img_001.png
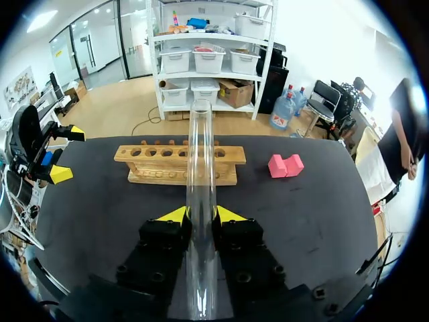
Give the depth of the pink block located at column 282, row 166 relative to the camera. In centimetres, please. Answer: 28.8
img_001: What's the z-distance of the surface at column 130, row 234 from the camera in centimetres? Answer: 21.6
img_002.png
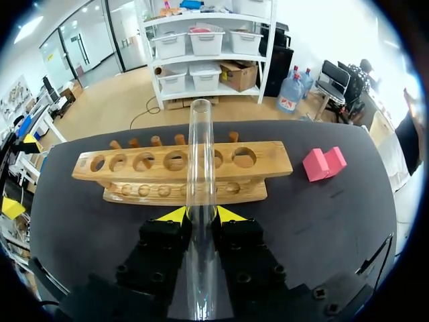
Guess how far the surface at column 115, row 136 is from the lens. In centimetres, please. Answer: 25.3
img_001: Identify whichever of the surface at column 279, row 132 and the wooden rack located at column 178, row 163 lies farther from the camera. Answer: surface at column 279, row 132
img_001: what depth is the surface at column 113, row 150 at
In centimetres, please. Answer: 34.4
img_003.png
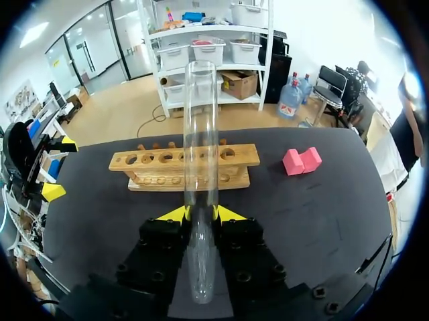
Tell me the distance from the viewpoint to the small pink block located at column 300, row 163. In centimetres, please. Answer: 23.5
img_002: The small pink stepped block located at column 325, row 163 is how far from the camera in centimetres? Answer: 16.4
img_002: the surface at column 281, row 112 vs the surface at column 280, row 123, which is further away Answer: surface at column 281, row 112
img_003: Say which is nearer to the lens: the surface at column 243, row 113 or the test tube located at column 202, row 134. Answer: test tube located at column 202, row 134
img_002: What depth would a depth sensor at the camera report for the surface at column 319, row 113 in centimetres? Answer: 109.6
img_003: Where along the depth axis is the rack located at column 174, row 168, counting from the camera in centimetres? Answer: 19.6
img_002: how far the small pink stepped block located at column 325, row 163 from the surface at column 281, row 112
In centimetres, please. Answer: 154.4
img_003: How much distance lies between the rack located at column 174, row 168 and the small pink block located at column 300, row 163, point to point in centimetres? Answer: 23.3
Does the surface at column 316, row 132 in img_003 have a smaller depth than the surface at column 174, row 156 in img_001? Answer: no
